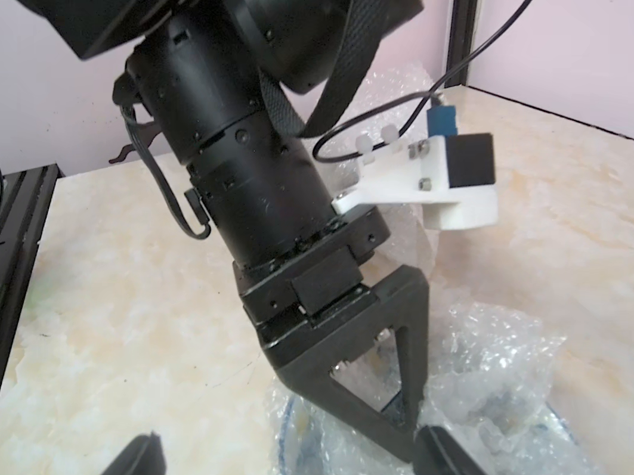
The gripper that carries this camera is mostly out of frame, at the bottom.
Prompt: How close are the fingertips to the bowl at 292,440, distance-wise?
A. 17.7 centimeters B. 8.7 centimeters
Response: B

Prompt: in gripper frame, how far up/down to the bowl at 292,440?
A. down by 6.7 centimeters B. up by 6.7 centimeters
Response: A

